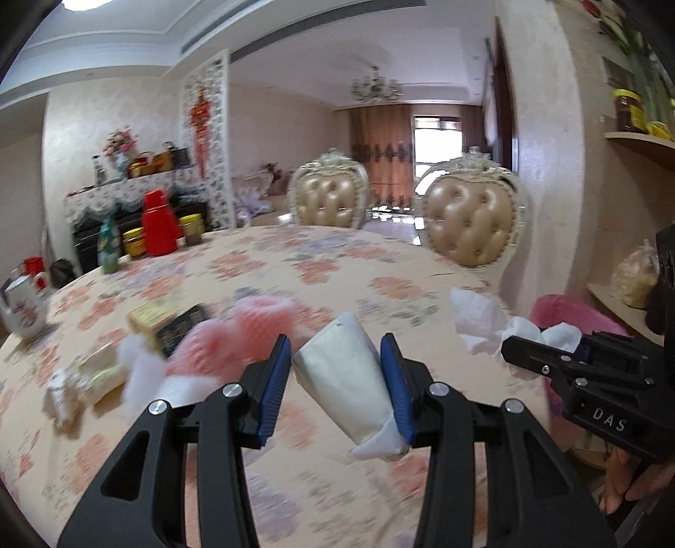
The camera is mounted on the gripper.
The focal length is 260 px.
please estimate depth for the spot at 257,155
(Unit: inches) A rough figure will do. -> 141
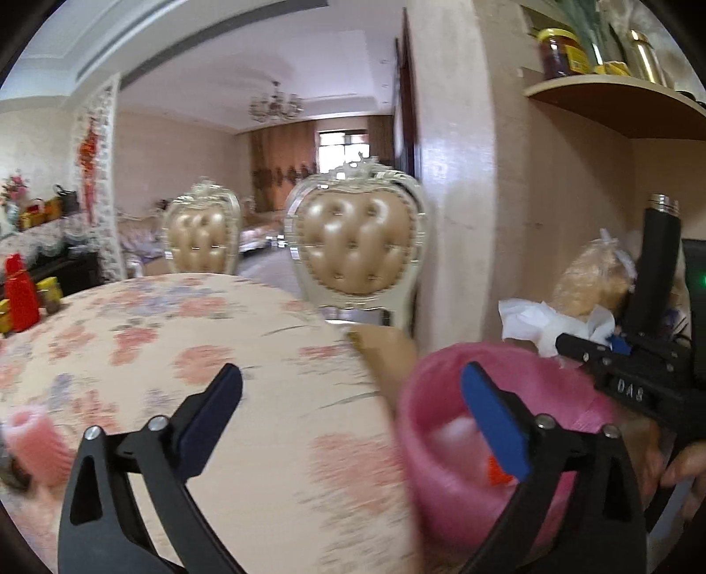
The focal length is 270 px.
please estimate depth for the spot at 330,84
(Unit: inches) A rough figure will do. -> 128
